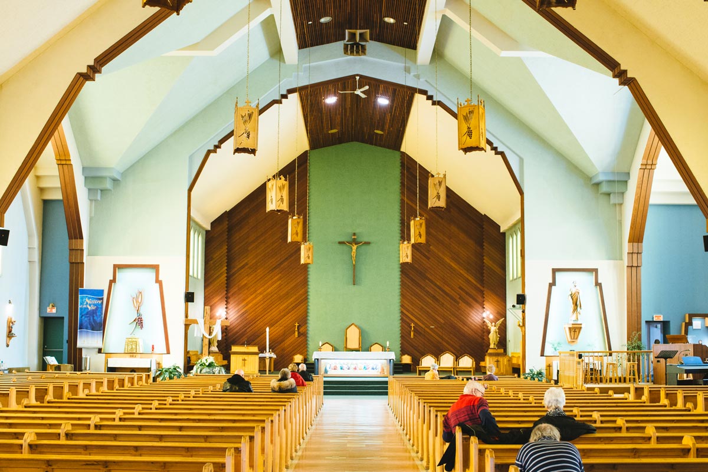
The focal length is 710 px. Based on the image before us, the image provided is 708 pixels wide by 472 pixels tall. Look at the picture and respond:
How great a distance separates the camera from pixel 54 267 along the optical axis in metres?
16.1

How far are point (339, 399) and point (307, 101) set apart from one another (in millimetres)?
6957

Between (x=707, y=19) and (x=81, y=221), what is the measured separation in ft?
39.1

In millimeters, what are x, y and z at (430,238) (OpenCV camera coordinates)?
(2213, 68, 20406)

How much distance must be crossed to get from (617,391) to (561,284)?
12.7ft

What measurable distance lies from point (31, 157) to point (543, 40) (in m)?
8.01

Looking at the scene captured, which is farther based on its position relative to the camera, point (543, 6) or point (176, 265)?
point (176, 265)

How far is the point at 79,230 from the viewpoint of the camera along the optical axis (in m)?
14.7

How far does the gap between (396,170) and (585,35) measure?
11.1m

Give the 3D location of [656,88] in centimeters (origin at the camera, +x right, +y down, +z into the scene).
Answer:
(407, -198, 955)

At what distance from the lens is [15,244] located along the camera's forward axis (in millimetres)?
15281

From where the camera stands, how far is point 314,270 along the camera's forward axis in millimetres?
20484

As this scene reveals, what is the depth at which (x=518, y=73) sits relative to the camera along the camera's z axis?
1358cm

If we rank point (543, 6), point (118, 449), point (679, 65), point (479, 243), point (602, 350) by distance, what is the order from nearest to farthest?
point (118, 449)
point (543, 6)
point (679, 65)
point (602, 350)
point (479, 243)

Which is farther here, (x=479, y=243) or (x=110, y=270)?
(x=479, y=243)

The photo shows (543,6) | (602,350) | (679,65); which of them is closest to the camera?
(543,6)

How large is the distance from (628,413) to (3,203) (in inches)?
331

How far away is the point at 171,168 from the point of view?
15227 millimetres

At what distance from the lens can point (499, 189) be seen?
57.3 feet

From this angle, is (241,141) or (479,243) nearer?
(241,141)

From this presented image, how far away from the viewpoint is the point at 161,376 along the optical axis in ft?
45.9

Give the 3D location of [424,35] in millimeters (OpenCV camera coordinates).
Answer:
(1387, -3958, 13969)

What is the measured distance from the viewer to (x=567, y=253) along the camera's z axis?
50.1 feet
